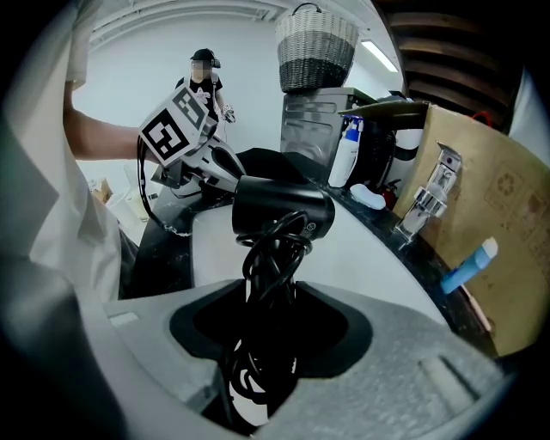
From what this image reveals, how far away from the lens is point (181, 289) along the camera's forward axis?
0.389 feet

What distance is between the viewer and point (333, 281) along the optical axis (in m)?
0.166

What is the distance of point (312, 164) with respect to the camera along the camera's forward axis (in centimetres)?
44.1

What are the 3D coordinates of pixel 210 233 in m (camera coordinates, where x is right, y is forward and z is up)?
(-0.097, 0.198, -0.026)

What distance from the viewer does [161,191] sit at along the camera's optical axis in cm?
26.8

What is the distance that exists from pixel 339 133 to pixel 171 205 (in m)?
0.609

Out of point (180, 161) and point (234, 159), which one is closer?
point (180, 161)

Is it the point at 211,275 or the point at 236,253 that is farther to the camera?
the point at 236,253

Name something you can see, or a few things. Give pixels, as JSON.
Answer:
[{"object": "black cord", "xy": [272, 250]}]

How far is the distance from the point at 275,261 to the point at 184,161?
17.4cm

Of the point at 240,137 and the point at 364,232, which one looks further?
the point at 240,137

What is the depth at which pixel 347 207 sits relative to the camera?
0.264 meters

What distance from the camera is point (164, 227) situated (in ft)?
0.605

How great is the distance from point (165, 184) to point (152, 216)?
0.068 meters

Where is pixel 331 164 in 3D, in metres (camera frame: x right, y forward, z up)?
(0.266, 0.535, 0.237)

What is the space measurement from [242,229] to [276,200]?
4.5cm

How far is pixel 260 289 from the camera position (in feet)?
0.328

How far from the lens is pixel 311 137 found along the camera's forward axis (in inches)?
22.97
